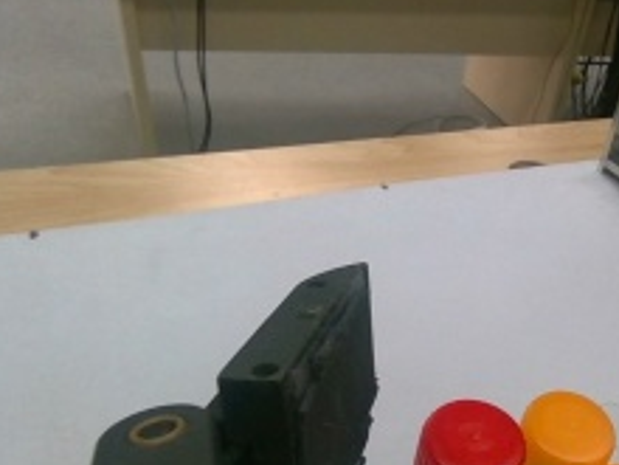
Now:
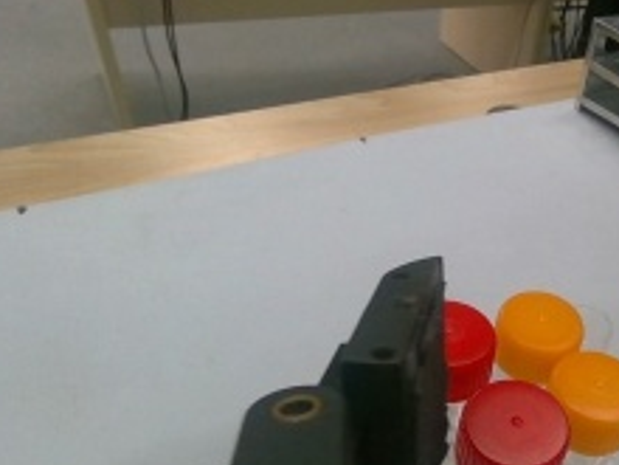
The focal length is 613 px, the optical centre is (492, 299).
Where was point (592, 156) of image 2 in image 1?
[613, 220]
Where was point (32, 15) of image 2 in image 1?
[70, 31]
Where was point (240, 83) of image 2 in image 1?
[264, 110]
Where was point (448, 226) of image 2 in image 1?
[466, 290]
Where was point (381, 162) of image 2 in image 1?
[400, 211]
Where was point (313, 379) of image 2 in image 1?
hidden
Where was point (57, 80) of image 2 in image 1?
[86, 94]
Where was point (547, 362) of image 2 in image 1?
out of view
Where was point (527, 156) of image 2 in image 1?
[548, 215]
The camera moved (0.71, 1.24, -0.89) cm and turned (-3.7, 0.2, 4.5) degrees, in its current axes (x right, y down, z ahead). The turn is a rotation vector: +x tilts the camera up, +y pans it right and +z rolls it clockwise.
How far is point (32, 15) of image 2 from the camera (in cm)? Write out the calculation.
Same point in image 1: (70, 31)
Lens distortion: small
Without the rotation = (70, 31) rotated by (3.7, -0.2, -4.5) degrees = (32, 17)
Parallax in y = 17 - 15 = 2 px, too small to triangulate
Depth: about 204.7 cm
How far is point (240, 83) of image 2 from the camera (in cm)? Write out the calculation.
Same point in image 1: (264, 110)
Lens distortion: small
Without the rotation = (264, 110) rotated by (3.7, -0.2, -4.5) degrees = (241, 85)
Parallax in y = 85 - 83 = 2 px, too small to triangulate
Depth: about 193.2 cm
